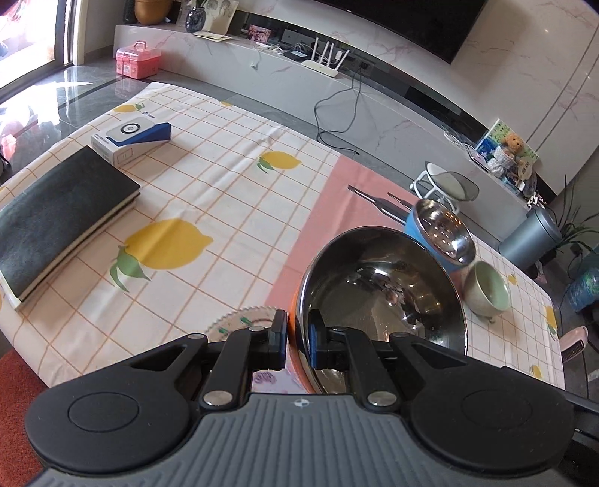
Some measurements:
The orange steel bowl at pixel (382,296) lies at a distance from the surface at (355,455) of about sixteen centimetres.
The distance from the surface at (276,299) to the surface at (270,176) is twenty-one centimetres.
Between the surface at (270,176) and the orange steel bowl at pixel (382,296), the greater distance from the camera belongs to the surface at (270,176).
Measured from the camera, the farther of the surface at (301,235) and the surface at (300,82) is the surface at (300,82).
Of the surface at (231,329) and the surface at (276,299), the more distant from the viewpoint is the surface at (276,299).
